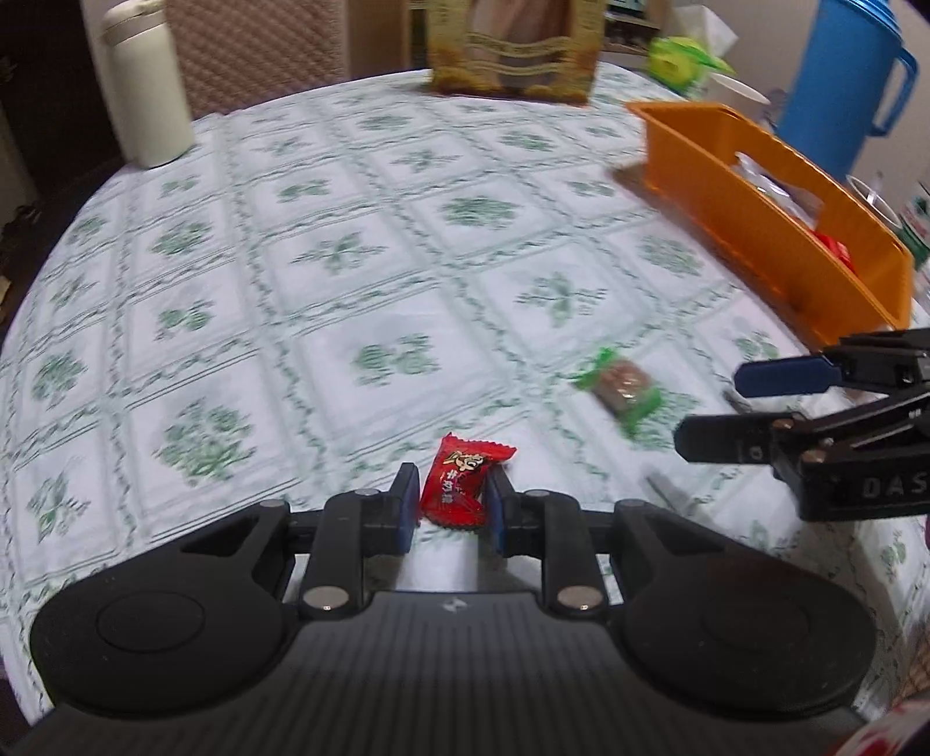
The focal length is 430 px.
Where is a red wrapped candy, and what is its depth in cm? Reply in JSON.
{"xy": [462, 489], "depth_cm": 15.0}
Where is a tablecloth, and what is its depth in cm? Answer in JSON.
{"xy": [361, 280], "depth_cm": 23.4}
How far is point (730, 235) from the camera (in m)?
0.270
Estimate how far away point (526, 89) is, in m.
0.409
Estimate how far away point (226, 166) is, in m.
0.315
